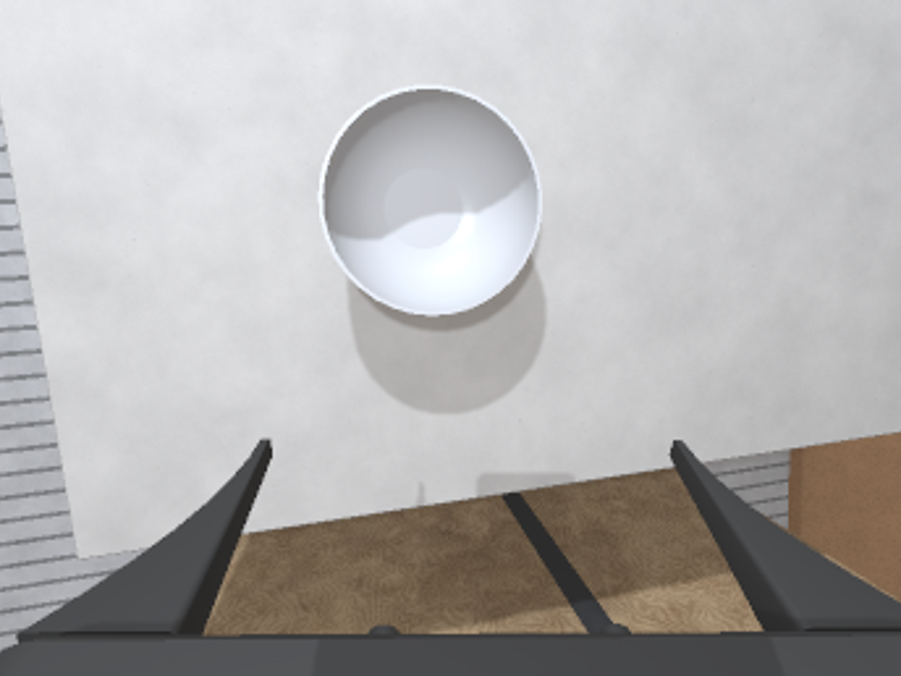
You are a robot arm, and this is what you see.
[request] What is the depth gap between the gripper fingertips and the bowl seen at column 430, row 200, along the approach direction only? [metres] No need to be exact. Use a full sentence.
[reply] Along where the gripper points, the separation between its tips and the bowl seen at column 430, row 200 is 0.34 metres.
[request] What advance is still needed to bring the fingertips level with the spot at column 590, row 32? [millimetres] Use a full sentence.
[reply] Along where the gripper points, the separation between its tips and the spot at column 590, row 32 is 418 millimetres.
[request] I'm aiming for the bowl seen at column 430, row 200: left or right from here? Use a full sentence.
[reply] The side of the gripper that the bowl seen at column 430, row 200 is on is the left.
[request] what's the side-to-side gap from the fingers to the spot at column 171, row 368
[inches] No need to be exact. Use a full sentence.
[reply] Seen from the wrist camera, the spot at column 171, row 368 is offset from the fingertips by 9 inches to the left.
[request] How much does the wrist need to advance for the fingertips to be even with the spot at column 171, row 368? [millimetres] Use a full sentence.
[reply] Only counting the approach direction, the spot at column 171, row 368 is forward of the fingertip plane by 266 millimetres.
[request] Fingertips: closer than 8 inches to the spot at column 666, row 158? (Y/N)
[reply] N
